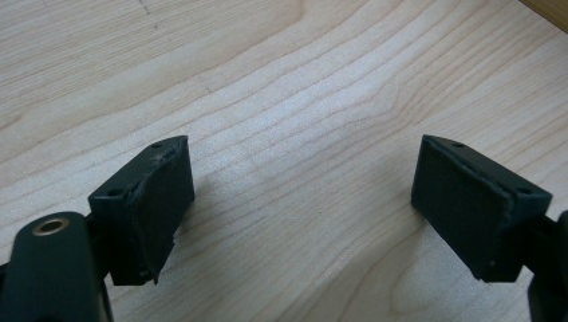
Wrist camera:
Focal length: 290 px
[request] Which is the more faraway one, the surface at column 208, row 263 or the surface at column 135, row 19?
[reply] surface at column 135, row 19
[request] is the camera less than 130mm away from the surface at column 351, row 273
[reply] Yes
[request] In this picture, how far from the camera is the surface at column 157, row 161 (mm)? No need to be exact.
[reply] 70
